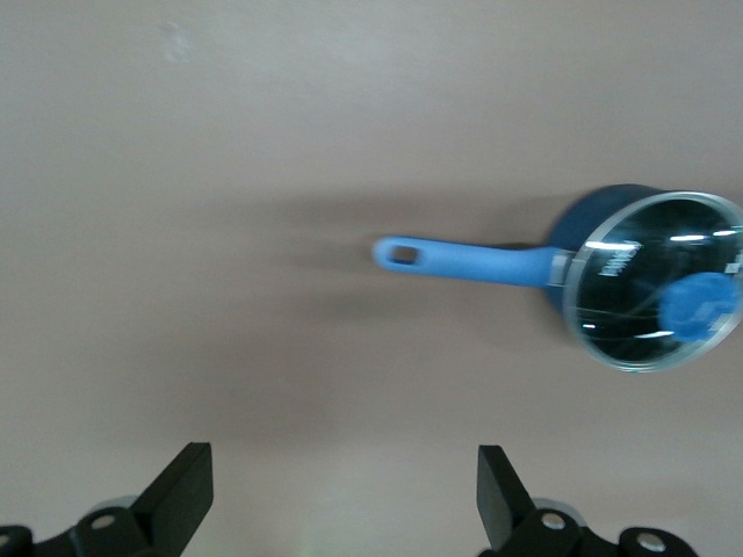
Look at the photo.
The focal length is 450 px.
L/R offset to the handle at (413, 255) from the tips? Reply in plain English.
Around 4.2 centimeters to the right.
How far from the camera would you say the handle at (413, 255) is? Reply in plain English.
Roughly 37.6 centimeters.
Give the two-axis move, ignoring depth, that centers the gripper on the lid at (654, 284). Reply in plain English.
About 25.7 centimeters to the right and 4.1 centimeters up.
